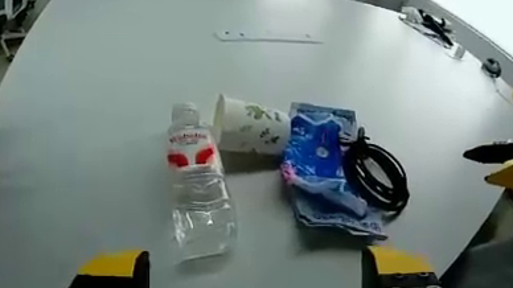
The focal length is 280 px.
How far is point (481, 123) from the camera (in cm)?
61.0
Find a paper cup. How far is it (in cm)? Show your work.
Pixel: (245, 127)
Opposite edges: (245, 151), (257, 104)
Size in pixels = √((257 − 245)² + (151 − 104)²) = 49 px
Physical size ≈ 5.4 cm
Distance from the camera = focal length × physical size ÷ size in pixels = 280 × 5.4 ÷ 49 = 30.9 cm
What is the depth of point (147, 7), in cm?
65.6
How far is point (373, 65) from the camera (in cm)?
66.6
